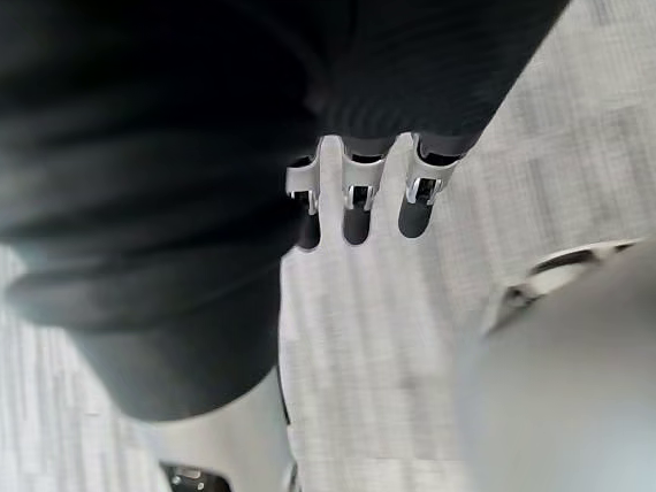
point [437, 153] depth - 12.7 cm
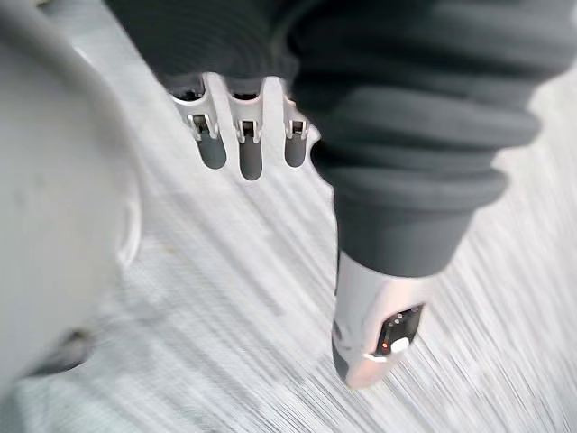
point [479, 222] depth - 114.3 cm
